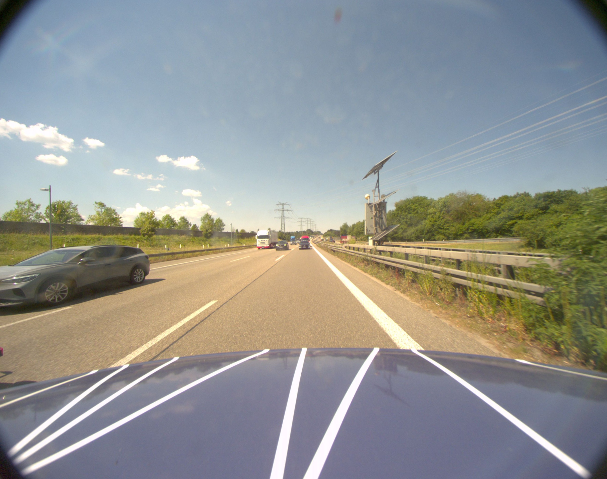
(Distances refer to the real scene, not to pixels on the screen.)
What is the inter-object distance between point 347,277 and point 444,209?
68745 mm

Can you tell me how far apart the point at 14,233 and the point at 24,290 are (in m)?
38.9

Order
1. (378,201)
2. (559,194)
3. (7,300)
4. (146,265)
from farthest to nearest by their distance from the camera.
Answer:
(559,194)
(378,201)
(146,265)
(7,300)

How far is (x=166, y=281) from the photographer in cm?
967

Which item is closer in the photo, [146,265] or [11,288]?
[11,288]

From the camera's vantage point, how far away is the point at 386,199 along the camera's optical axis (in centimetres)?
1184

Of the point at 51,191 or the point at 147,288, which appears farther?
the point at 51,191

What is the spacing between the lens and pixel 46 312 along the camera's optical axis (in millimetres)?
5668

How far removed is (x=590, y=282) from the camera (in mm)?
2340

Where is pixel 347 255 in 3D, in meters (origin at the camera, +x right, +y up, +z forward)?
(3.05, -0.93, 15.07)

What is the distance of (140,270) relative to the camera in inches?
338

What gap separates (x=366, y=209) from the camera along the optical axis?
45.2ft

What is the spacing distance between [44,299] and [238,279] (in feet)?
18.3

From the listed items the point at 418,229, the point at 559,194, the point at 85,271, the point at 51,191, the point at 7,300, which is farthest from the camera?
the point at 418,229

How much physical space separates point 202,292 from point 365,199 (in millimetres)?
10820

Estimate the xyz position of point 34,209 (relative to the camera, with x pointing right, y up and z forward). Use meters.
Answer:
(-59.47, 7.08, 46.96)

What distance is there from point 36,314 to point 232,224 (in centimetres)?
4992

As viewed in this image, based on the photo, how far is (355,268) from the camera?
11.7 m

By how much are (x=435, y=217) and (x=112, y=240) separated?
3159 inches

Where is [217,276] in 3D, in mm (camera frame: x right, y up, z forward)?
(-4337, -1728, 10651)

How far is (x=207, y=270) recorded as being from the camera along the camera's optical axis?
12.8m

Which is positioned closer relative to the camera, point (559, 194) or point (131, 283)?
point (131, 283)

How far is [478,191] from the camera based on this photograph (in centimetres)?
5545
